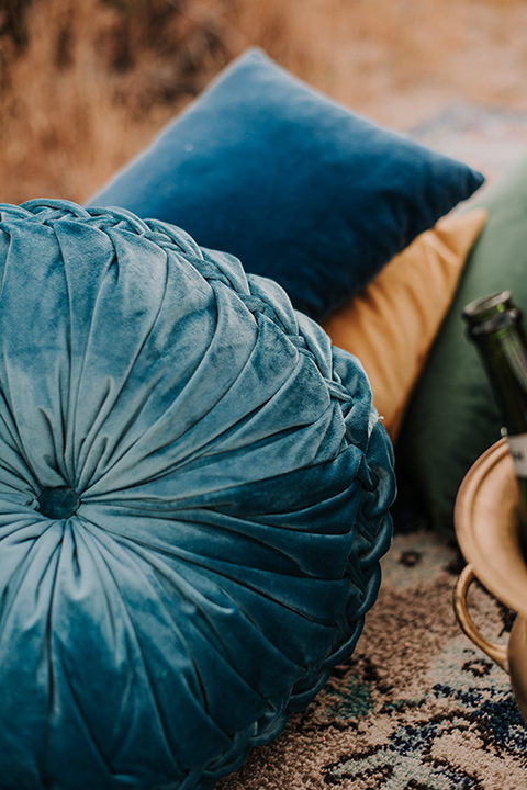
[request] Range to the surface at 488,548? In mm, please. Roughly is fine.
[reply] 694 millimetres.
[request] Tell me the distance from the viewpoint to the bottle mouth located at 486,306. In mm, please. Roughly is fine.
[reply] 694 millimetres.
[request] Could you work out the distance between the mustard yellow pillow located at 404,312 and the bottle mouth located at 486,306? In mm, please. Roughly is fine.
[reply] 404 millimetres.
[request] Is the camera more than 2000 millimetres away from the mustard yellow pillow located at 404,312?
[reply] No.
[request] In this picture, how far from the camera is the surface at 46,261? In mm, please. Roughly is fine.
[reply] 807 millimetres.
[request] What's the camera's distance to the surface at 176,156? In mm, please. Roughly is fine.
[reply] 1079 millimetres.
